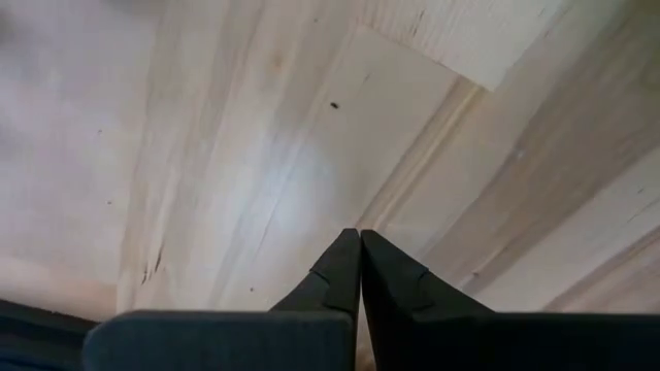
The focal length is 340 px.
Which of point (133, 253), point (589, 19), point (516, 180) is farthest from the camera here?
point (133, 253)

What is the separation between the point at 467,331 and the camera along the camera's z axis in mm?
41

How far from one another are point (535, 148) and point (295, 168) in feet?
0.244

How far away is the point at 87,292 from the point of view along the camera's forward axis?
143mm

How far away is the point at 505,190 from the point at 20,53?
14.5cm

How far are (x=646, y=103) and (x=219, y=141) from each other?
0.123 m

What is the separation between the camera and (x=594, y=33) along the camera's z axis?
8.2 centimetres

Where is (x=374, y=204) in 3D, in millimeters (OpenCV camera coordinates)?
(15, 6, 115)

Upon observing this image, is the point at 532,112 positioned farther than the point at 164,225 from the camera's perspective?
No

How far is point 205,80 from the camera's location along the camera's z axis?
0.090m

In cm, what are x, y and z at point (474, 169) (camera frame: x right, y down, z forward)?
(4.5, -0.6, 10.6)

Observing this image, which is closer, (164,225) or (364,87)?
(364,87)

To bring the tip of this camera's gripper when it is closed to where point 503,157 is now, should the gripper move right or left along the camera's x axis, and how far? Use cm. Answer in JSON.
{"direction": "right", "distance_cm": 4.3}

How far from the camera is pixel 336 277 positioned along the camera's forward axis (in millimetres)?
71

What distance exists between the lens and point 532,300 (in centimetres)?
14.6

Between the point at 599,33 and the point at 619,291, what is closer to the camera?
the point at 599,33

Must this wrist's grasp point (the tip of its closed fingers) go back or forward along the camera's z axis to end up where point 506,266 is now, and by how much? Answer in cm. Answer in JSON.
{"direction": "forward", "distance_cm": 2.3}

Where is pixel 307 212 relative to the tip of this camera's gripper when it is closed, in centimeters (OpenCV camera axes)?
(-1.9, -1.1, 0.7)

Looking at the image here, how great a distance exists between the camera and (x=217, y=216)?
0.386 ft

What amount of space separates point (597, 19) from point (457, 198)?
0.195 ft

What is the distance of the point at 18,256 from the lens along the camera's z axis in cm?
13.0

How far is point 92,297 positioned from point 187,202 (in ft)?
0.253

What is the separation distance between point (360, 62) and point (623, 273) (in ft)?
0.460

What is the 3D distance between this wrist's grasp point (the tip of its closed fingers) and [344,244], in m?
0.022

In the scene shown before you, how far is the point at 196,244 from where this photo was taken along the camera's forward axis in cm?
12.6

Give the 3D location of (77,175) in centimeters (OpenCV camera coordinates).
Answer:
(-8.3, -0.4, 10.8)

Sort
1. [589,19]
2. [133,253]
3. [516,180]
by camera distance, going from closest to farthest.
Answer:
[589,19], [516,180], [133,253]
